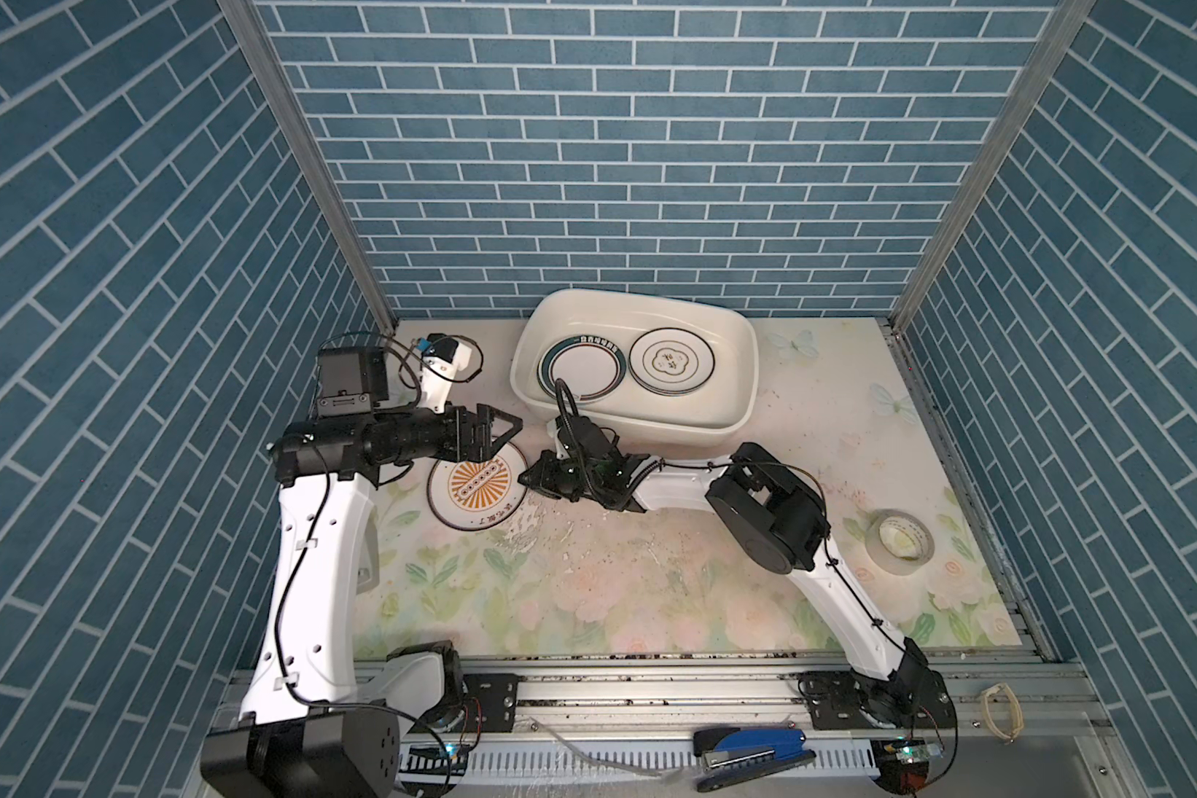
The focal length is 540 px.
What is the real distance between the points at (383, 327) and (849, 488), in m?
1.054
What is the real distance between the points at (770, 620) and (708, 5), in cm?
92.3
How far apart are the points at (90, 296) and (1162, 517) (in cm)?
126.4
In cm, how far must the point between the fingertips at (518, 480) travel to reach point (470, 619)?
23.3
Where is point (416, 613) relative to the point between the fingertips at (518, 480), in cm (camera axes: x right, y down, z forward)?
-13.5, 18.2, -12.3
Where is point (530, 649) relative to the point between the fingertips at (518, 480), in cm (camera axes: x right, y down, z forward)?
4.8, 22.0, -15.7
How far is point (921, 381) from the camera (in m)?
1.193
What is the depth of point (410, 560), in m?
0.886
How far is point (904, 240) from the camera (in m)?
1.113
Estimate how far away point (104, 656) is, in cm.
57.9
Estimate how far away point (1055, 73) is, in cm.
83.5
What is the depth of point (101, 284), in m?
0.577
